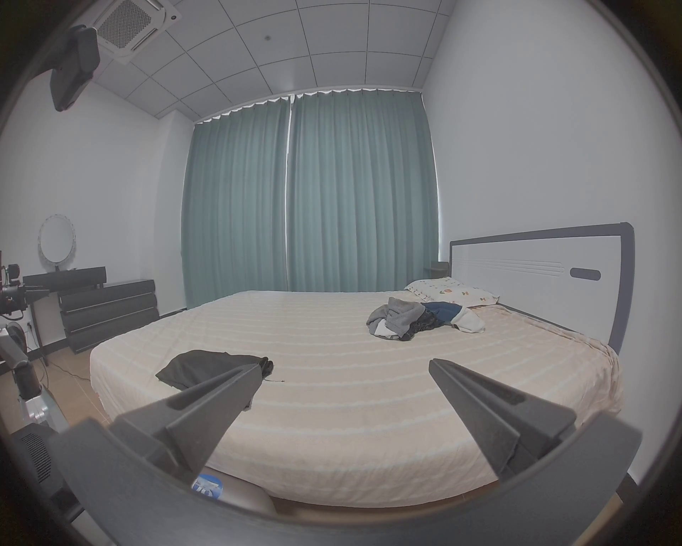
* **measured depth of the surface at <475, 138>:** 103.8 centimetres.
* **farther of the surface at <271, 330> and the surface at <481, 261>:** The surface at <481, 261>.
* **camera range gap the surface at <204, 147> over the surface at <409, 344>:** 132.6 centimetres.
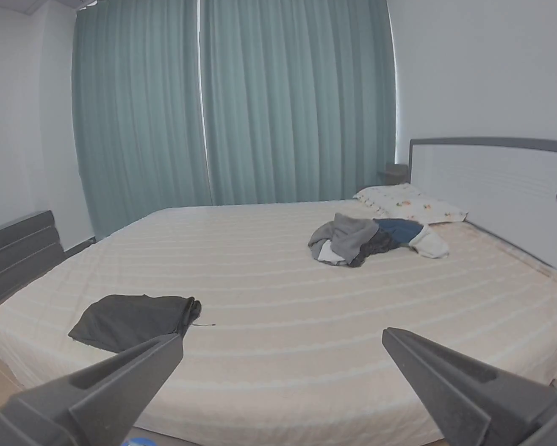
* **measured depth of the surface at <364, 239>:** 72.9 centimetres.
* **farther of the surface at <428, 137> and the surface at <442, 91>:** The surface at <428, 137>.
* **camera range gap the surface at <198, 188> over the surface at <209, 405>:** 169.0 centimetres.
